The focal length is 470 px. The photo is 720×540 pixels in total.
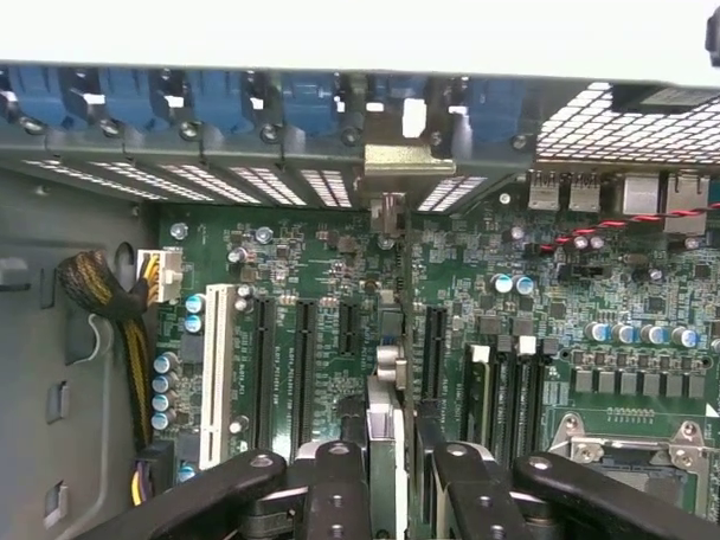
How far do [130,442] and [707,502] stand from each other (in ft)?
0.917

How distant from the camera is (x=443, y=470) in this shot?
98mm

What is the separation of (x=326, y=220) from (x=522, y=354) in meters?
0.110

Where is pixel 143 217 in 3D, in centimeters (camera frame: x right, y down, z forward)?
(-10.5, -2.6, 22.4)

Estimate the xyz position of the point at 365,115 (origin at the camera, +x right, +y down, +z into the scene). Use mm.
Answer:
(1, -38, 115)

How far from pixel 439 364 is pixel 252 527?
143mm

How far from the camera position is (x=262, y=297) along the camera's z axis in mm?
224

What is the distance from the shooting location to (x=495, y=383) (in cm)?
22.0

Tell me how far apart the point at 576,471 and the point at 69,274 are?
0.535ft

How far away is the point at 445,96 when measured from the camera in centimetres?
11.3

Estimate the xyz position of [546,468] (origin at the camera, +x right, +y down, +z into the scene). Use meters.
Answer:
(0.039, 0.042, 0.098)

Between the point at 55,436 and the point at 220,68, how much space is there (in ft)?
0.527

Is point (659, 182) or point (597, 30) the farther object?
point (659, 182)

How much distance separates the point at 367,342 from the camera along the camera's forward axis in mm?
225

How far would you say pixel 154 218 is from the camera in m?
0.228

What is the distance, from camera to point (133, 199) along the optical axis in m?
0.206

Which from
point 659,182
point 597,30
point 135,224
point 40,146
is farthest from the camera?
point 135,224

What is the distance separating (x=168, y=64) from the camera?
2.96 inches

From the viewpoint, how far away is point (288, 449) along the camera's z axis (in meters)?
0.226

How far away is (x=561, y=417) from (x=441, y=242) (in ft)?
0.336

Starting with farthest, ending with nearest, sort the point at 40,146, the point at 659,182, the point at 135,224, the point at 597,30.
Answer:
the point at 135,224, the point at 659,182, the point at 40,146, the point at 597,30

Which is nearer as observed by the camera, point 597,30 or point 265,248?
point 597,30

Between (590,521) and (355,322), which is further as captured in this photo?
(355,322)
